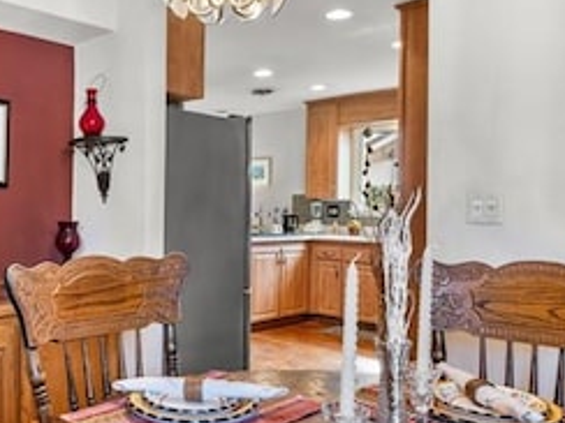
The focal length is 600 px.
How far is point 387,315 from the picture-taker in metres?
0.99

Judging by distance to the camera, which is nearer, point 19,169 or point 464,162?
point 464,162

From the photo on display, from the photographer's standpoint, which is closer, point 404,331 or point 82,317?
point 404,331

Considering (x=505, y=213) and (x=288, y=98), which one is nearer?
(x=505, y=213)

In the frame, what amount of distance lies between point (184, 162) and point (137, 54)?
0.64 m

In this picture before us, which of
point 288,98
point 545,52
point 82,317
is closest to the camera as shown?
point 82,317

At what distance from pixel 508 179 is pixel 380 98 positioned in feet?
15.5

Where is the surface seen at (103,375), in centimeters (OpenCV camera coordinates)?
(-47, 43, 150)

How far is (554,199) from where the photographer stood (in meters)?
2.29

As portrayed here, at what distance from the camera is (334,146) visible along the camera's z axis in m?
7.32

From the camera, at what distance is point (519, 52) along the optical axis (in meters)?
2.36

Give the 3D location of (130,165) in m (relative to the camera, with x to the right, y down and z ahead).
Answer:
(-0.81, -0.24, 3.05)

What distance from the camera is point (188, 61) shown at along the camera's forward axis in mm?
3388

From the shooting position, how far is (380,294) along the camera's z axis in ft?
3.82

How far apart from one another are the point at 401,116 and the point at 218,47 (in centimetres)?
192

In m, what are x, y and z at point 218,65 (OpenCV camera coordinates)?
(-0.60, -1.30, 5.33)

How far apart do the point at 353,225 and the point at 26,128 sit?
4473 mm

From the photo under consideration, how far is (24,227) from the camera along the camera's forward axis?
3.03 m

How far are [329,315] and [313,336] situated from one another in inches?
27.7

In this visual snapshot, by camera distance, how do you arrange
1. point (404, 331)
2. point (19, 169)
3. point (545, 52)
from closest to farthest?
point (404, 331), point (545, 52), point (19, 169)

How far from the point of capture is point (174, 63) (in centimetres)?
330

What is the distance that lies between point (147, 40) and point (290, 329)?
3692mm

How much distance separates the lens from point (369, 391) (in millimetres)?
1474
